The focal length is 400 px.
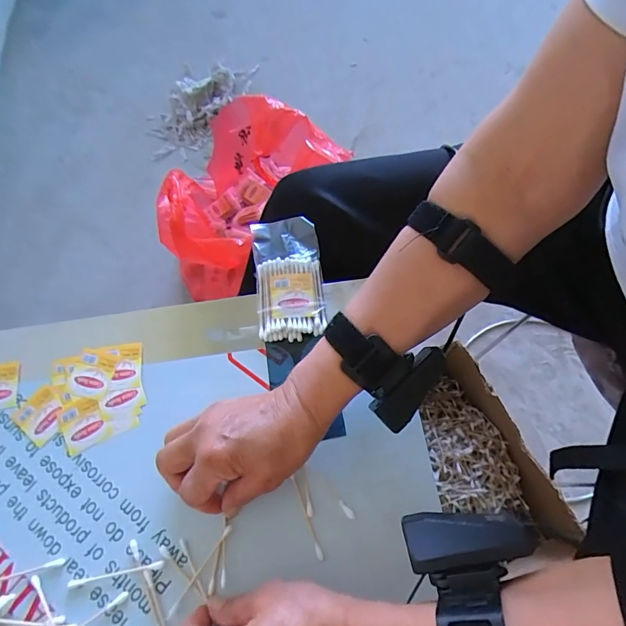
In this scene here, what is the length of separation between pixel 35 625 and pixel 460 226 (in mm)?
413

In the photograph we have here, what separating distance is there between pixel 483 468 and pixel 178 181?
668 millimetres

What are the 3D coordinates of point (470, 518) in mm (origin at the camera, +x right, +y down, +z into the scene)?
(97, 127, 247)

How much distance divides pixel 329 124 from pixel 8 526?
120.3 centimetres

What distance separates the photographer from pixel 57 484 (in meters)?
0.34

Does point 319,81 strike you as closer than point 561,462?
No

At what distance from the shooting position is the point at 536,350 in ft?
2.67

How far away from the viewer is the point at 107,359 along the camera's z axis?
1.235ft

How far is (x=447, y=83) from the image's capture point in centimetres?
113.4

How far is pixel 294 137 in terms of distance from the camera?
706mm

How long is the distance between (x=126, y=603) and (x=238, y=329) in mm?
230

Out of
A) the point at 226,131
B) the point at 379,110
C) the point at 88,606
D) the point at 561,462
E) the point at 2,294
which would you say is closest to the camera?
the point at 88,606

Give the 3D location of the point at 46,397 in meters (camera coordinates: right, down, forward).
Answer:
(-0.241, 0.076, 0.365)

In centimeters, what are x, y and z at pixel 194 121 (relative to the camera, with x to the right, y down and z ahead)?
(-32.5, -52.4, 111.6)

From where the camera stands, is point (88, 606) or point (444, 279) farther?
point (88, 606)

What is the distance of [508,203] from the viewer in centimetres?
24.9

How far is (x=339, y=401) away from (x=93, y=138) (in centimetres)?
121.4

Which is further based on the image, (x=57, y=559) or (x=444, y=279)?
(x=57, y=559)

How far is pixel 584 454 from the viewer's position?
34.7 centimetres

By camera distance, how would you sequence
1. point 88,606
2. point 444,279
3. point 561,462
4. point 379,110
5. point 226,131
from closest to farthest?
point 444,279 < point 88,606 < point 561,462 < point 226,131 < point 379,110

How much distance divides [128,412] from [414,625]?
10.71 inches

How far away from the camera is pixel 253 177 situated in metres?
0.92

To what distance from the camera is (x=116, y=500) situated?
330 mm
